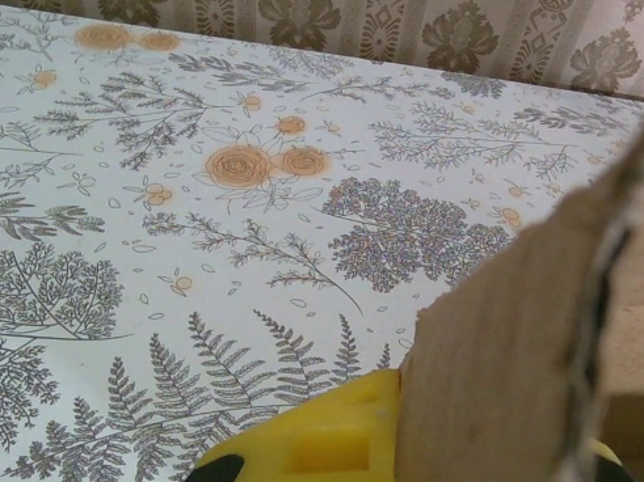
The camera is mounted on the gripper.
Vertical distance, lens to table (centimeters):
22.9
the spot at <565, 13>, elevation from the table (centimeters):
6.2
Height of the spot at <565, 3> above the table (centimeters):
7.0
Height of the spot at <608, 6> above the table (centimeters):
7.4
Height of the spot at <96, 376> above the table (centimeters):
0.0
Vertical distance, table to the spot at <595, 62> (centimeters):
2.3
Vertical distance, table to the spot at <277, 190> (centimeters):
0.0
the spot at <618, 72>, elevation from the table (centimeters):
1.7
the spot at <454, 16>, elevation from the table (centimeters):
4.2
